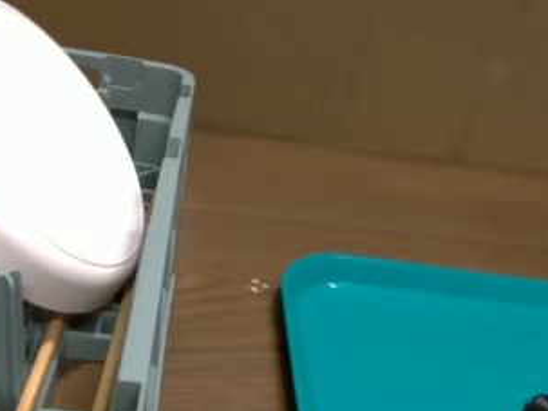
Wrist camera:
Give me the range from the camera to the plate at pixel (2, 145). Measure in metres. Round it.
0.25 m.
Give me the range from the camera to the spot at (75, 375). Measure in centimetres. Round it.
30 cm.
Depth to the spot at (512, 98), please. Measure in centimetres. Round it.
63 cm.
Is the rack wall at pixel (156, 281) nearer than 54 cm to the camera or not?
Yes.
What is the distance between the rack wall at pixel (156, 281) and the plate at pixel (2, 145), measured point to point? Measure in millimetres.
99 mm.
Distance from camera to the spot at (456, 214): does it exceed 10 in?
Yes.
